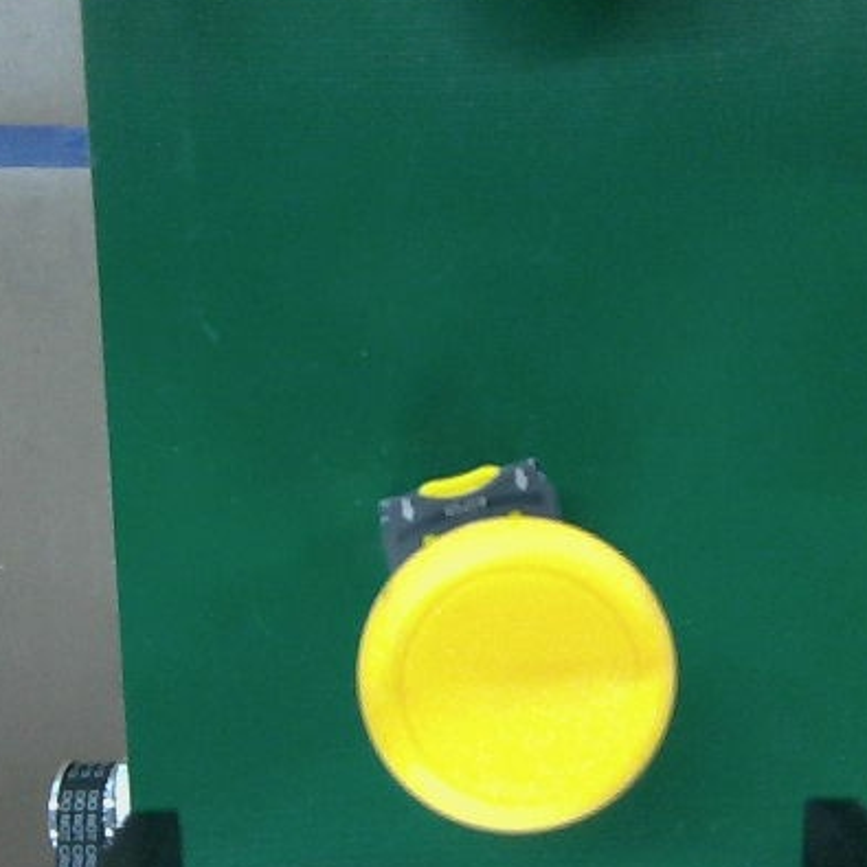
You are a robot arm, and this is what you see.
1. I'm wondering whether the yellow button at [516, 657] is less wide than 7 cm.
yes
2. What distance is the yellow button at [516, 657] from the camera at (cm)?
Roughly 15.0 cm from the viewpoint.
